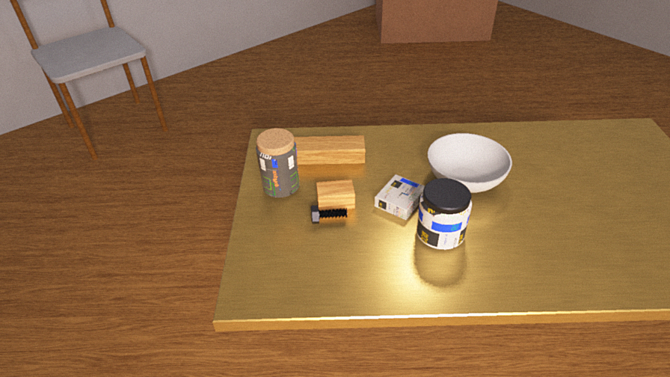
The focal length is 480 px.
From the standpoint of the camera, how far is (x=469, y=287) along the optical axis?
2.585 feet

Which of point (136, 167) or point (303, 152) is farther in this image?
point (136, 167)

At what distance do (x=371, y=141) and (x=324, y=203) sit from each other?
252 mm

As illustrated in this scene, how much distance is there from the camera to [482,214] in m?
0.91

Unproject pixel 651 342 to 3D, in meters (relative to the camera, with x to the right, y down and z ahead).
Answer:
(1.058, 0.513, 1.599)

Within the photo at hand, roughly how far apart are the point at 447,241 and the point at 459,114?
1951 millimetres

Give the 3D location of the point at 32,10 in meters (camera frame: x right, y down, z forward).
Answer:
(-1.523, -0.898, 2.411)

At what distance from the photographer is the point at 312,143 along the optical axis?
3.394 ft

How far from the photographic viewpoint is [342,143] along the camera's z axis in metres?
1.03

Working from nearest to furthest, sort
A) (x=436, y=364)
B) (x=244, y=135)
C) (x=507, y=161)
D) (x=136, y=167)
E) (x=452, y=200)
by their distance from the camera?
(x=452, y=200) → (x=507, y=161) → (x=436, y=364) → (x=136, y=167) → (x=244, y=135)

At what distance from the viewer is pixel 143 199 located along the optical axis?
218.8cm

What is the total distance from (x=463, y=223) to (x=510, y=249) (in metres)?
0.11

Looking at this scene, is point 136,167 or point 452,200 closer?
point 452,200

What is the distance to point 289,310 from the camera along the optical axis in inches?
30.02

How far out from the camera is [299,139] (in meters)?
1.05

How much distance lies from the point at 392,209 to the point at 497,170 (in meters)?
0.24

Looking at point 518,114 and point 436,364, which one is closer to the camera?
point 436,364

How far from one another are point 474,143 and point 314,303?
1.635 ft

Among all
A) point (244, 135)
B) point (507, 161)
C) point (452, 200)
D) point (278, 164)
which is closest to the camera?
point (452, 200)

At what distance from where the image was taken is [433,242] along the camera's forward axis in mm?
839

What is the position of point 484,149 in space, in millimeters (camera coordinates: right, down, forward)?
(316, -83, 1010)

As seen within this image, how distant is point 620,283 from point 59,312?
1.78 metres

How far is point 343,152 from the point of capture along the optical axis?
1.02 m
